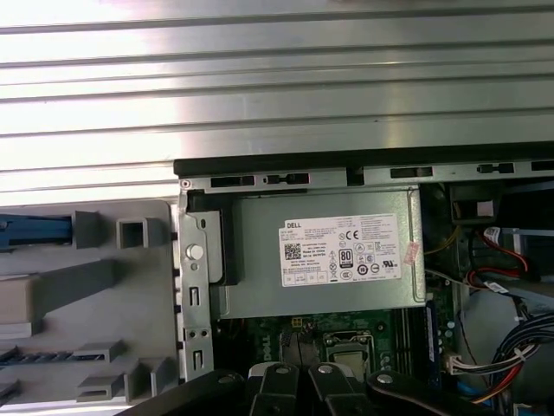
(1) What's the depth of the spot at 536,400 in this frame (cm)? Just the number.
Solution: 37.1
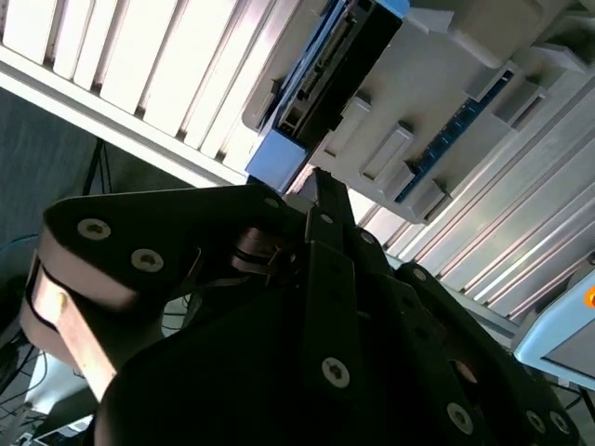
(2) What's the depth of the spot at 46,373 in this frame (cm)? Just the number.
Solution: 166.9
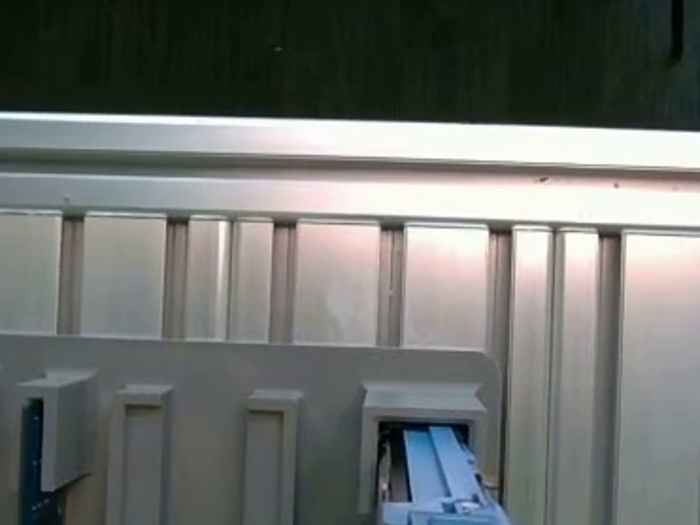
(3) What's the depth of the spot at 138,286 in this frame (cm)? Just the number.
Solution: 27.8
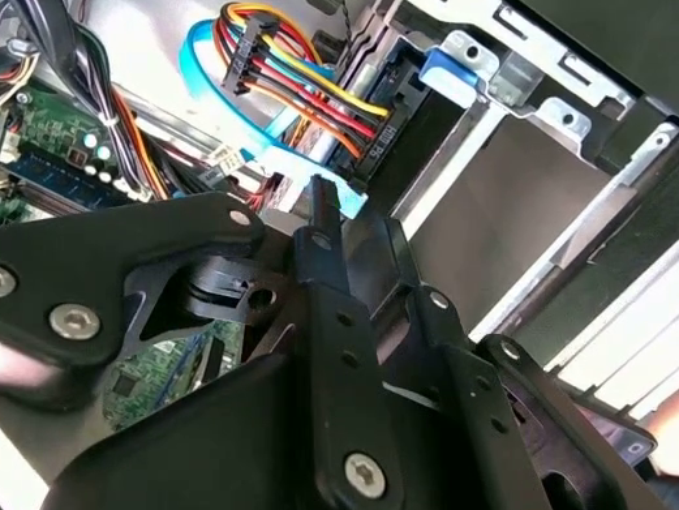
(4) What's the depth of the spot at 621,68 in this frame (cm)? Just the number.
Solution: 13.4
